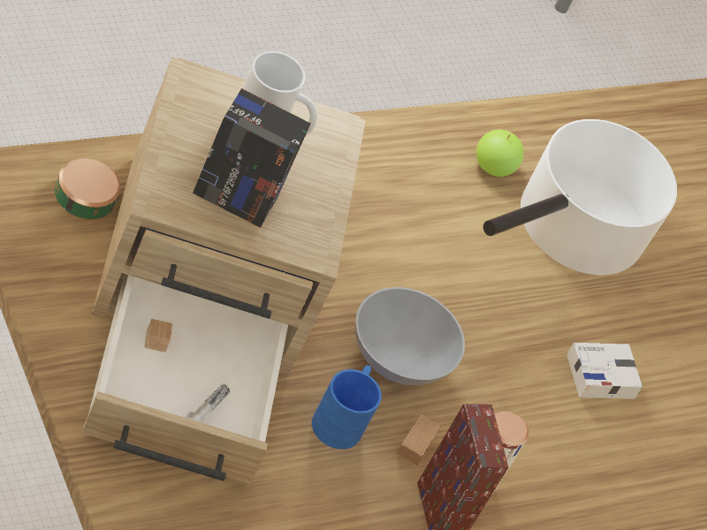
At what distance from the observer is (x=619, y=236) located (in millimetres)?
3677

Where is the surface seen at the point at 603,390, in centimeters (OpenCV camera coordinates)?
(34.4, 17.3, 358.7)

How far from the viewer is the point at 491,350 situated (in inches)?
141.53

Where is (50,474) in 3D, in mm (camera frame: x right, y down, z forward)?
(-480, 333, 4132)

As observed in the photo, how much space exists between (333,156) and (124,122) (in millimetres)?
1282

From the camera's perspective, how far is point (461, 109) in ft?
12.710

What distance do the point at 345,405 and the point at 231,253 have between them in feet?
0.937

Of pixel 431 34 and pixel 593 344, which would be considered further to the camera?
pixel 431 34

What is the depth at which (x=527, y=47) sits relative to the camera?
510.6cm

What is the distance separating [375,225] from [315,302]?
357 millimetres

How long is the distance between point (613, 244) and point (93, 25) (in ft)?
4.713

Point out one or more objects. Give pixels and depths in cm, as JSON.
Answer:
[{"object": "bolt", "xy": [209, 404], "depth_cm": 333.4}, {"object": "can", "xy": [87, 188], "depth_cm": 350.3}]

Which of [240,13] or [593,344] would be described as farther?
[240,13]

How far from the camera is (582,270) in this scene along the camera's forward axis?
373.8cm

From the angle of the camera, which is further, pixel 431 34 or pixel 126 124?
pixel 431 34

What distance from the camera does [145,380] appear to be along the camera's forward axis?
10.997 feet

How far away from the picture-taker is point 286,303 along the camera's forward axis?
3.331 m

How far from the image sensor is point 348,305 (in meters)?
3.565
